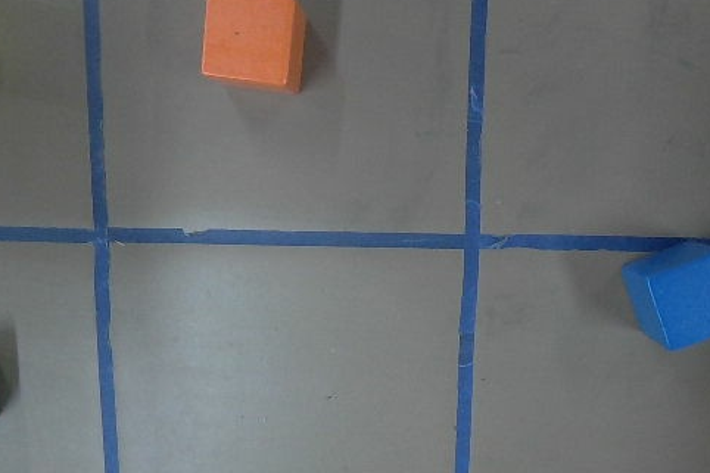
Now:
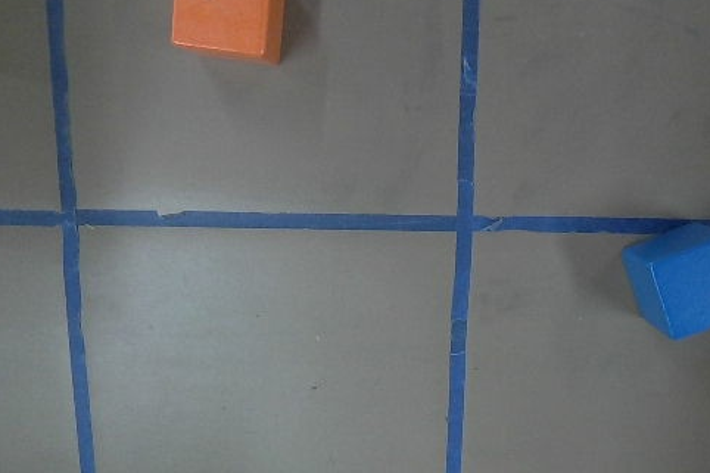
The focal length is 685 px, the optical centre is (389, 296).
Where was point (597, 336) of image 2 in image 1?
[598, 349]
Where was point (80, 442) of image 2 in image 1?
[105, 449]
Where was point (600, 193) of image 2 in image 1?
[599, 213]
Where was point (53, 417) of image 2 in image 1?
[81, 424]
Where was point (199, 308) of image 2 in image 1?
[221, 321]
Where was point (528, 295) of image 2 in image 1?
[532, 309]
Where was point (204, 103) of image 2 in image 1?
[228, 129]
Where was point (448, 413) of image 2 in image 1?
[456, 422]
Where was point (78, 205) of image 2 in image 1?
[110, 223]
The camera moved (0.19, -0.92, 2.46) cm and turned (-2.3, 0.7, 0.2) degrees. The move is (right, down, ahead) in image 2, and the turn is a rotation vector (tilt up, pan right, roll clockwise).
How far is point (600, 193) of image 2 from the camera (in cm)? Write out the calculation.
In image 1: (599, 213)
Lens distortion: small
Corrected for the turn = (599, 213) rotated by (2.3, -0.7, -0.2) degrees = (591, 185)
Parallax in x = 591 − 600 = -9 px, too small to triangulate
Depth ≈ 41.8 cm
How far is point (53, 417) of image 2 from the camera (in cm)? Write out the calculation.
In image 1: (81, 424)
Lens distortion: small
Corrected for the turn = (81, 424) rotated by (2.3, -0.7, -0.2) degrees = (73, 397)
Parallax in x = 73 − 53 = 20 px
Pixels from centre = 73 − 389 = -316 px
Depth = (focal length × move right − pixels from centre × move ahead) / parallax = (685 × 0.19 − (-316) × 2.46) / 20 = (130.15 − (-777.36)) / 20 = 907.51 / 20 = 45.4 cm
